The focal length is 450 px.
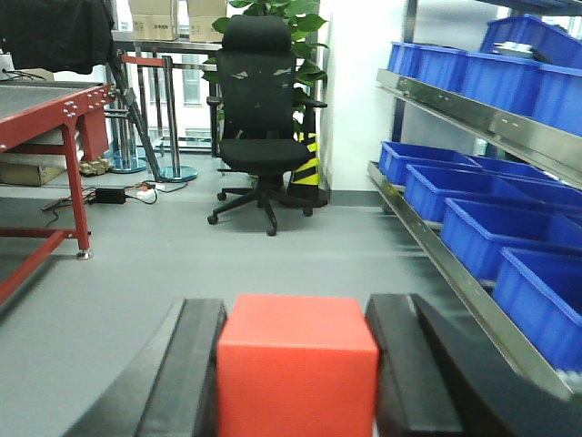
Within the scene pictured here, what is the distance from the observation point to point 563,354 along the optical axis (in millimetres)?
1015

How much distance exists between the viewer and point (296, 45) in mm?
2701

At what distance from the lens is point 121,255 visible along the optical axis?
2.20 meters

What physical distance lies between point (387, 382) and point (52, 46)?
94.06 inches

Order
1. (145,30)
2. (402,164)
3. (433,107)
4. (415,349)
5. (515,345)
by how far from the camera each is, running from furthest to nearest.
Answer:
(145,30) → (402,164) → (433,107) → (515,345) → (415,349)

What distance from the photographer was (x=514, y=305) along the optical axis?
120.3cm

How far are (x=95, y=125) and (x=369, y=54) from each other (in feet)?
4.87

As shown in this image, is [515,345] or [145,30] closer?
[515,345]

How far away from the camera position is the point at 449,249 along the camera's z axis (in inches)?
63.70

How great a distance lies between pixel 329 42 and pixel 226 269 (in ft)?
4.93

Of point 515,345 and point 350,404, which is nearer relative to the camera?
point 350,404

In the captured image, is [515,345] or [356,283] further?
[356,283]

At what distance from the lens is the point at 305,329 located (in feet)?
0.31

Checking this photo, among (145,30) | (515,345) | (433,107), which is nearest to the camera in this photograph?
(515,345)

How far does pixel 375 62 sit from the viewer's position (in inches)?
98.89

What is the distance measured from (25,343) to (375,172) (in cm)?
180.2

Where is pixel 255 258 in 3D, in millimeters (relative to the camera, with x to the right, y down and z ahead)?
(-171, 270, 2226)

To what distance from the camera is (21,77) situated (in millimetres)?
2287

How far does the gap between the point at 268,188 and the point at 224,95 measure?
0.60 metres

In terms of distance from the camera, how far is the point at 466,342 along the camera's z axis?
89 millimetres

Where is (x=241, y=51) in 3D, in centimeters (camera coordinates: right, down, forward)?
(-27.2, -84.2, 249.6)

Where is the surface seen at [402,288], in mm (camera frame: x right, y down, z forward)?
(505, 382, 2037)

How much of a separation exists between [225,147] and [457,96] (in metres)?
1.31
